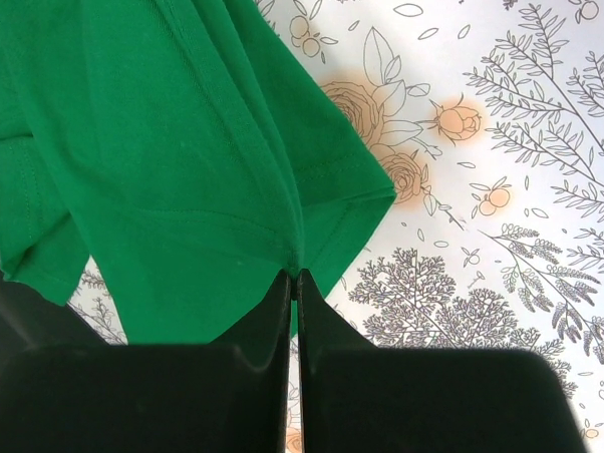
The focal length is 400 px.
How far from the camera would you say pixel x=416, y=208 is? The depth is 0.210 m.
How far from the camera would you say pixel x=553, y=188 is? The depth is 0.193 m.
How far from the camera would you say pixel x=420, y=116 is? The depth is 0.191 m.
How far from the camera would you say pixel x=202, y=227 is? The depth is 0.204 m.
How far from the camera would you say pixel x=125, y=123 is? The depth is 0.190 m.
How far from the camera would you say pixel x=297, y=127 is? The depth is 0.195 m.
